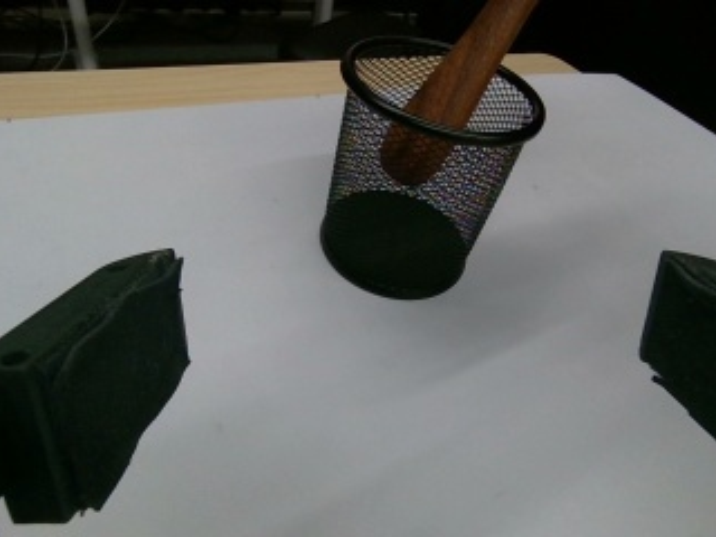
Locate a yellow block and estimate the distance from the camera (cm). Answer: not visible
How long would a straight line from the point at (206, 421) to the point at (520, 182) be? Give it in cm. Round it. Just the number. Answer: 27
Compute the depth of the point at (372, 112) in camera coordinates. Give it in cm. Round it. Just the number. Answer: 19
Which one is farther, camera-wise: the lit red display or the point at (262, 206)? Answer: not in view
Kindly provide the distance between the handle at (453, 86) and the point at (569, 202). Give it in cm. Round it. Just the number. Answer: 18
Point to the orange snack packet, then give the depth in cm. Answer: no orange snack packet in this image
